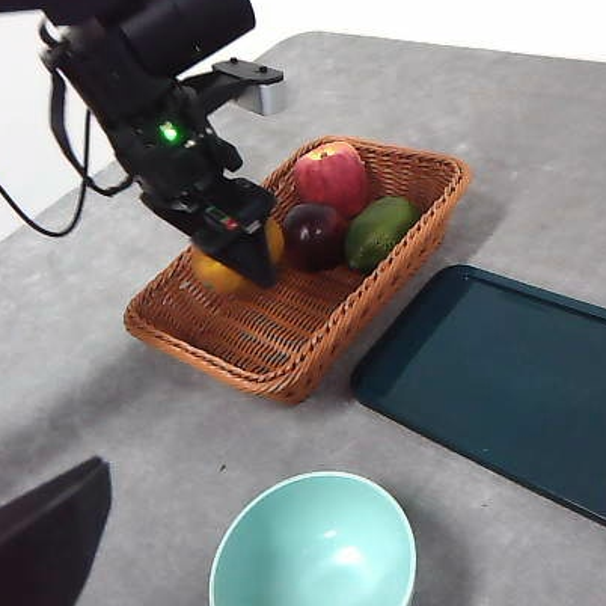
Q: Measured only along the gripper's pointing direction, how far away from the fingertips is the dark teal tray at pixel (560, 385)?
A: About 334 mm.
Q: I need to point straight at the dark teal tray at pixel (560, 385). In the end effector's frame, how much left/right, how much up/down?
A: Right by 144 mm and down by 153 mm.
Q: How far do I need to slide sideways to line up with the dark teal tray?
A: Right by 144 mm.
